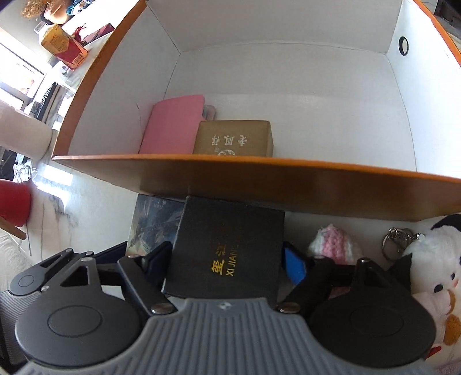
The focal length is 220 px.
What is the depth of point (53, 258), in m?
0.149
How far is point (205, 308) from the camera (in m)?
0.056
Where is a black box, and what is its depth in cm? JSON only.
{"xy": [230, 248], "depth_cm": 12.8}
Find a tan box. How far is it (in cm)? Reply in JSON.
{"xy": [233, 138], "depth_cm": 15.7}
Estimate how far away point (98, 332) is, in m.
0.041
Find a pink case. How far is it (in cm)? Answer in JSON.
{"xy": [173, 127], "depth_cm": 20.6}
